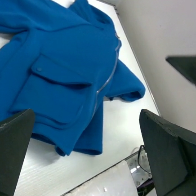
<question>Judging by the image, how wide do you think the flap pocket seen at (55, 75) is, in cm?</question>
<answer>The width of the flap pocket seen at (55, 75) is 15.7 centimetres.</answer>
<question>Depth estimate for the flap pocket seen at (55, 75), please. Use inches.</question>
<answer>Looking through the camera, the flap pocket seen at (55, 75) is about 18.9 inches away.</answer>
